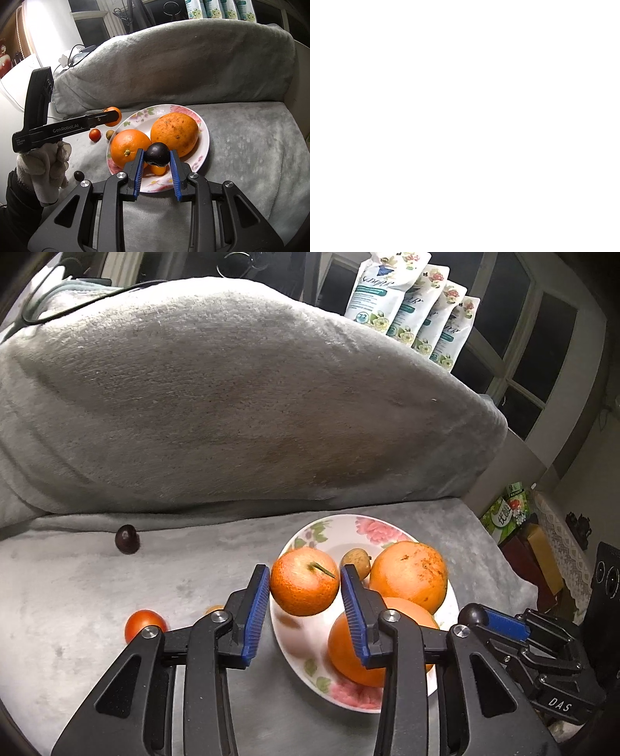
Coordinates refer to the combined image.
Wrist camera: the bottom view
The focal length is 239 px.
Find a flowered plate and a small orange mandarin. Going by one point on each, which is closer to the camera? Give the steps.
Flowered plate: at (301, 652), depth ≈ 13.5 cm
Small orange mandarin: at (304, 586), depth ≈ 10.6 cm
Depths: 10.6 < 13.5
Closer to the camera: small orange mandarin
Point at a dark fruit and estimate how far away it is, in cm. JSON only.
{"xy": [127, 539], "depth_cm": 15.7}
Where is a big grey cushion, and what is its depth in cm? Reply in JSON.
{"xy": [232, 408], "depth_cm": 13.9}
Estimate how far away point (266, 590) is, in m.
0.11
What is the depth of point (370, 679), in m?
0.11
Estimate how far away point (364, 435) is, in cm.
20.4
